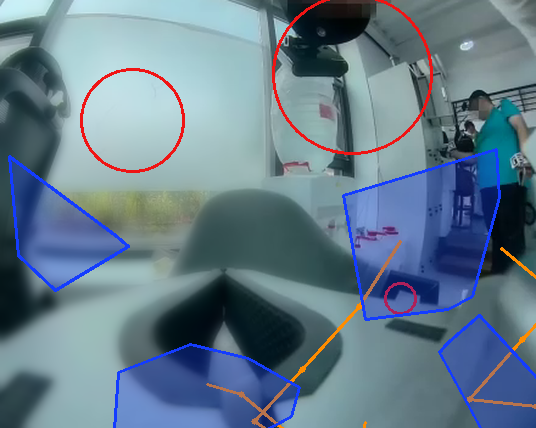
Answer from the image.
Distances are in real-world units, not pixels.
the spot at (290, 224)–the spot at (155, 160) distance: 0.878 meters
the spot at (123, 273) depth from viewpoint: 0.677 meters
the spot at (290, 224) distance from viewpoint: 0.431 meters
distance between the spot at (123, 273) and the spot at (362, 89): 2.306 meters
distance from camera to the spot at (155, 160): 0.876 meters
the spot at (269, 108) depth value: 1.211 meters
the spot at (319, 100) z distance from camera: 0.615 meters
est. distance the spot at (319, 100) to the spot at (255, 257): 0.602 meters
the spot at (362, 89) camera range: 1.492 meters
